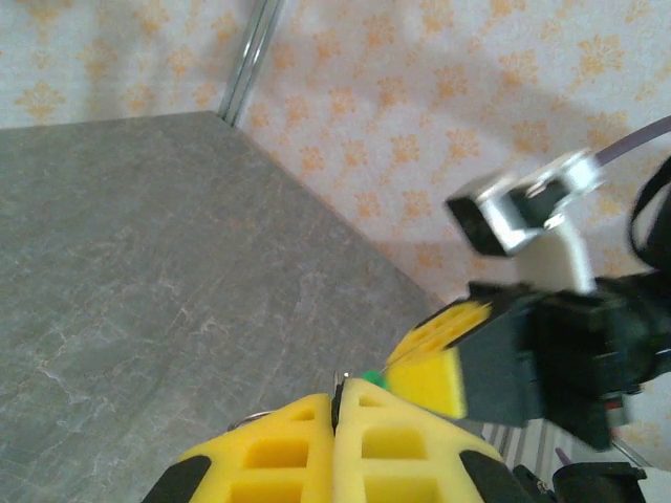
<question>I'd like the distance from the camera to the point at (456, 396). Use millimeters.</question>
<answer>Somewhere near 194 mm.</answer>
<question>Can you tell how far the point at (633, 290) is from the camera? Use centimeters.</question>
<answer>It's about 22.1 cm away.</answer>
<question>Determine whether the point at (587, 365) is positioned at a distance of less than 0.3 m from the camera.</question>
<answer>Yes</answer>
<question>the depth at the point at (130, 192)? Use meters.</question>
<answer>I'd estimate 0.543 m.</answer>
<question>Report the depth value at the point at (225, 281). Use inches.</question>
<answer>Around 20.1 in.</answer>
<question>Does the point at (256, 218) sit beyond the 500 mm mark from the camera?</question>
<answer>Yes</answer>
